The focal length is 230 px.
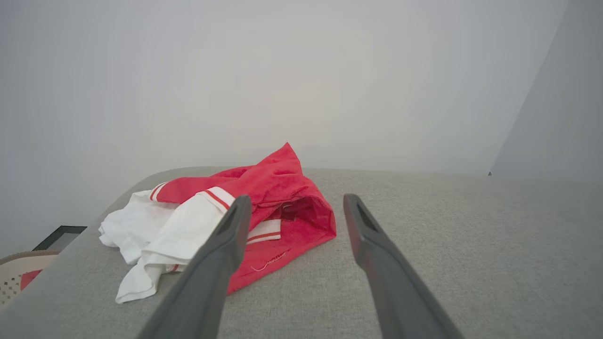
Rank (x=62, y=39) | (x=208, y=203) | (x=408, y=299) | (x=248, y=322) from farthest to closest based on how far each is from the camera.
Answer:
1. (x=62, y=39)
2. (x=208, y=203)
3. (x=248, y=322)
4. (x=408, y=299)

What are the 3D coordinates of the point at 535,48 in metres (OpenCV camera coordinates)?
(0.572, -0.320, 0.527)

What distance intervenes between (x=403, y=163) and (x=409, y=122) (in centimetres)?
11.9

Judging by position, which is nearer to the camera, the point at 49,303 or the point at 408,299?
the point at 408,299

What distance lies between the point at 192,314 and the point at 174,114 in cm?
62.9

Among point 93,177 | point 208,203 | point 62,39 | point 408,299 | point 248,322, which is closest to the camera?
point 408,299

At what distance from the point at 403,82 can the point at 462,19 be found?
0.573 feet

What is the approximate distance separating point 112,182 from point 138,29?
17.29 inches

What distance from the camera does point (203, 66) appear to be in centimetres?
52.4

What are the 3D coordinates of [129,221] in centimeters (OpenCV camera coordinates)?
(-19.3, 4.7, 25.6)

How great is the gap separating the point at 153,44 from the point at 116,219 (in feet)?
1.43

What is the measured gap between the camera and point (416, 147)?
25.25 inches

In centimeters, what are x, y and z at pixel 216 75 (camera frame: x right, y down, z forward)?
(-19.6, -24.3, 53.5)

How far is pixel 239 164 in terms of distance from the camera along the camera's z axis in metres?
0.65

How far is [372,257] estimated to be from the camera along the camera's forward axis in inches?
2.98

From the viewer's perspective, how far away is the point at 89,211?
2.371 ft

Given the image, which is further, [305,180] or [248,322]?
[305,180]

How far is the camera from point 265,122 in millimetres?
595

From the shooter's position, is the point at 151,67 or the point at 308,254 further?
the point at 151,67

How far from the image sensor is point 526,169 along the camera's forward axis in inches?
28.86

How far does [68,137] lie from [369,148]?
81.7 centimetres

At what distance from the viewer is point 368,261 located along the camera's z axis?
0.255ft

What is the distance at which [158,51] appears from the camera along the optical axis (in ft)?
1.65
